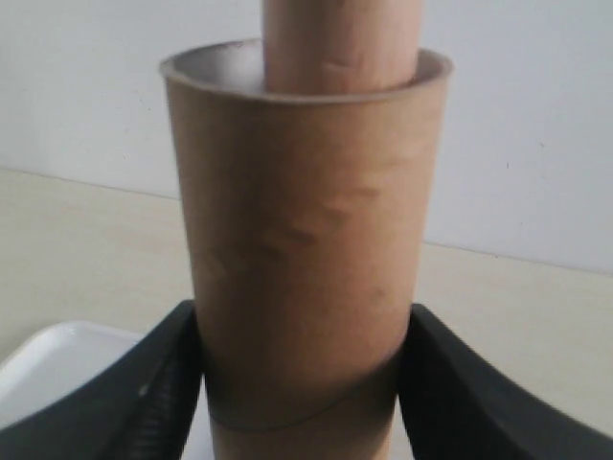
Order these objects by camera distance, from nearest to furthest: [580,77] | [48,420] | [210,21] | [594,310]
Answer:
[48,420] → [580,77] → [594,310] → [210,21]

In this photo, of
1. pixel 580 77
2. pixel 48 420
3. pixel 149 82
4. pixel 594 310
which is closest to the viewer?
pixel 48 420

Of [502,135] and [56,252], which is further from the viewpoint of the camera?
[56,252]

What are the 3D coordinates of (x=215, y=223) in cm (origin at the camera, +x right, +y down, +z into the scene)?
(-1.5, 0.2, 8.1)

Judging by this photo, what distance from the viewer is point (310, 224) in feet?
0.248

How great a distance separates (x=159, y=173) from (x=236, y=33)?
20.9 cm

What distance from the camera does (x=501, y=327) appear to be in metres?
0.399

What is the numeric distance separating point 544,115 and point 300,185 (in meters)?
0.403

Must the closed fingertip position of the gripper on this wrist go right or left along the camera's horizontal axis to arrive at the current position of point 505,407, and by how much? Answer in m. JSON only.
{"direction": "right", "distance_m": 0.031}

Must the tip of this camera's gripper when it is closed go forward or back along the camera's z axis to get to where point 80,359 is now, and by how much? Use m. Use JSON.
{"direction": "forward", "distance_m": 0.244}

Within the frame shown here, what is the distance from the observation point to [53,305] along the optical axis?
42.0 centimetres

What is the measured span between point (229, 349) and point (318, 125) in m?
0.050

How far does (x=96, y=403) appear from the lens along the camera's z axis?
7.2 centimetres

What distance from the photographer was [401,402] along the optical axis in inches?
4.27

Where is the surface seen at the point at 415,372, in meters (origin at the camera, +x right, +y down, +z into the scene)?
(0.023, 0.034, 0.099)

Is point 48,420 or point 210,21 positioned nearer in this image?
point 48,420

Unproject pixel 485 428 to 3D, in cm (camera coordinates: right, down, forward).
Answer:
(2.6, 3.1, 6.8)

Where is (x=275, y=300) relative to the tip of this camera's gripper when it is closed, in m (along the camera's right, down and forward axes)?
(-0.005, -0.016, -0.038)

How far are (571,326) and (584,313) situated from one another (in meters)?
0.025

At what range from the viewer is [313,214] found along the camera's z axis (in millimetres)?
75

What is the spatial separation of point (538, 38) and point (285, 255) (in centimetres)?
38.7

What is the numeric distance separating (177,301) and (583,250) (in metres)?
0.387

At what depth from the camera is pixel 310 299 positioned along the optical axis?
82 mm

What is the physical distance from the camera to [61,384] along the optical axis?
34.3 centimetres

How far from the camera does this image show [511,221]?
18.41 inches

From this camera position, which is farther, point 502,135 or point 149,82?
point 149,82

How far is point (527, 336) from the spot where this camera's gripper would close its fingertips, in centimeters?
33.2
